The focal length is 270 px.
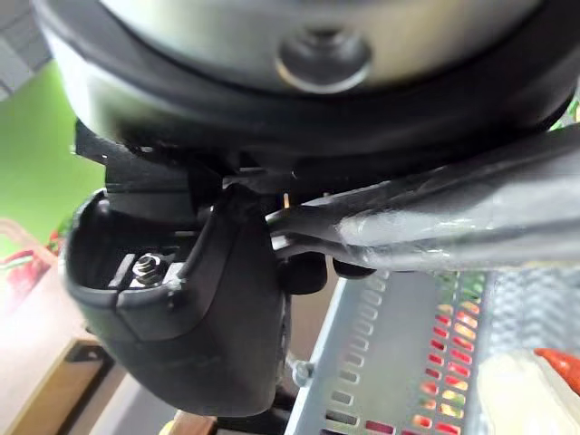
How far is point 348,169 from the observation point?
64 millimetres

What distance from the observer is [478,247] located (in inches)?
2.38

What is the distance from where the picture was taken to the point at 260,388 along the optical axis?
0.268ft

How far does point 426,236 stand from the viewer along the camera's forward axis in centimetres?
6.8

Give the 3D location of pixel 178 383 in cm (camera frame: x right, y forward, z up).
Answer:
(-2.9, 6.7, -4.0)

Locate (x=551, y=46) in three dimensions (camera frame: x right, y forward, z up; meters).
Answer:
(0.041, 0.042, 0.028)

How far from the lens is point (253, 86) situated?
47 mm

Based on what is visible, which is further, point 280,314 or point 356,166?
point 280,314

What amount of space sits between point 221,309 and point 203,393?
29mm

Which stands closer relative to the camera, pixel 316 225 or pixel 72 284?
pixel 72 284

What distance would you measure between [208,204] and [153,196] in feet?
0.038

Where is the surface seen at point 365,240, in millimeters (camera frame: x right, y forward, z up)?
(20, 79, -6)

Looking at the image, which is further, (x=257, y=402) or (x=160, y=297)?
(x=257, y=402)

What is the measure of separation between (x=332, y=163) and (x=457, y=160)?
1.11 inches

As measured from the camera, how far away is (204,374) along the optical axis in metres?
0.067

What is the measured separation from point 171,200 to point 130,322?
26 mm

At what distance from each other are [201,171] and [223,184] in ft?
0.038

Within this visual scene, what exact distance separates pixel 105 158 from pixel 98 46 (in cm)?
2.8

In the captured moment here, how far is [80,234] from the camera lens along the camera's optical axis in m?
0.061

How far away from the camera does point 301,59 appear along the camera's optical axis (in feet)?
0.138

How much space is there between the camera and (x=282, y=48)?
4.1 centimetres
